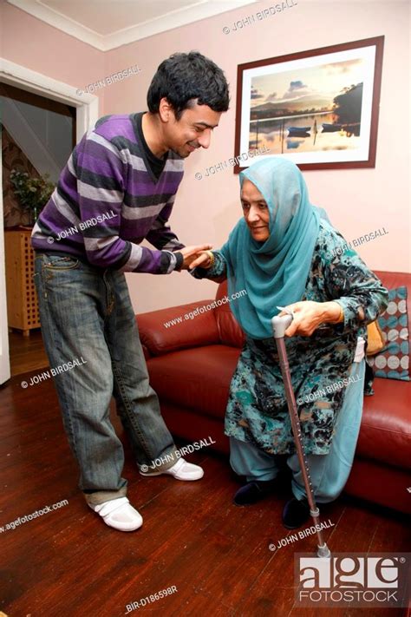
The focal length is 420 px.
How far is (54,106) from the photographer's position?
458 cm

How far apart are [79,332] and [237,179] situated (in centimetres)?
169

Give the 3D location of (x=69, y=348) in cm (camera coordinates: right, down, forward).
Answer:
(-45, 13, 138)

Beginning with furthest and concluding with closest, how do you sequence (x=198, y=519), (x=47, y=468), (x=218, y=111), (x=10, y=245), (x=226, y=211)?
(x=10, y=245) > (x=226, y=211) > (x=47, y=468) > (x=198, y=519) > (x=218, y=111)

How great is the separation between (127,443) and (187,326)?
655 millimetres

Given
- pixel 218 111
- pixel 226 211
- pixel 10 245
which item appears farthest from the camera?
pixel 10 245

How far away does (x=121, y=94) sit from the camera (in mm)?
3141

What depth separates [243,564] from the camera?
1.30 metres

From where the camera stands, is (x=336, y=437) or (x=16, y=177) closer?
(x=336, y=437)

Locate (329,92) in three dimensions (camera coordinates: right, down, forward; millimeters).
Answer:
(672, -1166, 2248)

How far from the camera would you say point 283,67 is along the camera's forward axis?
7.83 ft

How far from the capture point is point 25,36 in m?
2.67

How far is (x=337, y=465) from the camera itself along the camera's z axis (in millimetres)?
1435

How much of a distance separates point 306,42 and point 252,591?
258 cm

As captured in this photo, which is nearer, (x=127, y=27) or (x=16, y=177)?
(x=127, y=27)

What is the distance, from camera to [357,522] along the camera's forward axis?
4.91ft

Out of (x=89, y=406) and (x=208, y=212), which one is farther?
(x=208, y=212)

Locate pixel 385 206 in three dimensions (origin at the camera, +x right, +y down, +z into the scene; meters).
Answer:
(0.94, -0.54, 2.18)

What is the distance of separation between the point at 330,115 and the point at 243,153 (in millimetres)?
569

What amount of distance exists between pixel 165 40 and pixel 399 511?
3.06 m

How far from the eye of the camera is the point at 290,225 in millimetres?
1338

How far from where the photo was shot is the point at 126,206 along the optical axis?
1.34m

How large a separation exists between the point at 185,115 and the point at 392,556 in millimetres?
1517
